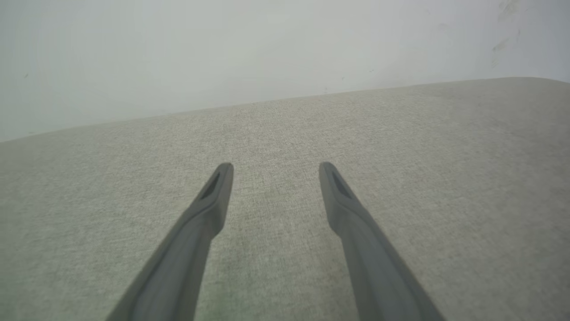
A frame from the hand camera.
Operator: How far is the spot at pixel 65,85 from me, looking through this camera? Roughly is fine. Tell me briefly.
Robot: The camera is 393 millimetres from the spot at pixel 65,85.
Operator: What's the depth of the spot at pixel 216,117 in this frame? Roughly is fine. Tell me briefly.
Robot: Roughly 288 millimetres.
Operator: Tell me the distance from the camera to the spot at pixel 358,111. Roughly is fine. Tell me briefly.
Robot: The camera is 274 millimetres from the spot at pixel 358,111.
Operator: For this photo, is the spot at pixel 387,163 or the spot at pixel 293,279 closer to the camera? Tell me briefly.
Robot: Should be the spot at pixel 293,279.
Operator: depth from camera for the spot at pixel 212,269
Roughly is fine. Tell me briefly.
Robot: Close to 119 millimetres.
